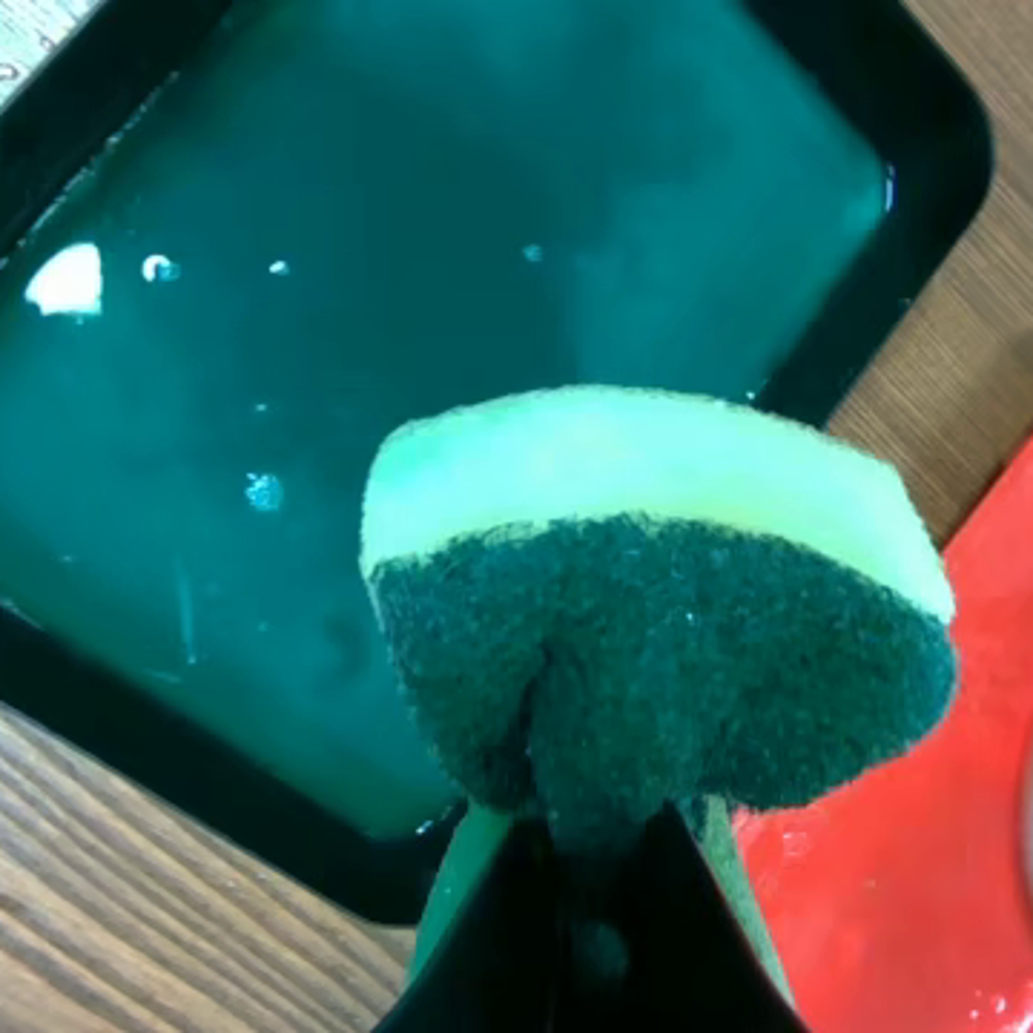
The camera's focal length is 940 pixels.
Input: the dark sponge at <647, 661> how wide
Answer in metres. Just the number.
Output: 0.040
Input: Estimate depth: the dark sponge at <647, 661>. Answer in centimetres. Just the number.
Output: 7.3
